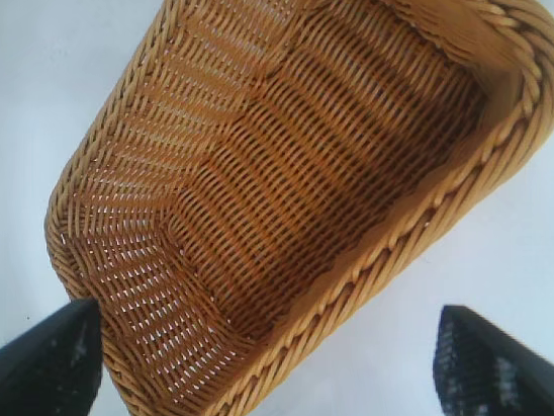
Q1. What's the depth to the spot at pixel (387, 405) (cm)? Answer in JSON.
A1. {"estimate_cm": 29.6}

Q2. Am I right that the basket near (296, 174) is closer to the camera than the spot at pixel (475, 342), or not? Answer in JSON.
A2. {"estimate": false}

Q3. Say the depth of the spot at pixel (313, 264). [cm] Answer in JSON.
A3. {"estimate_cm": 31.6}

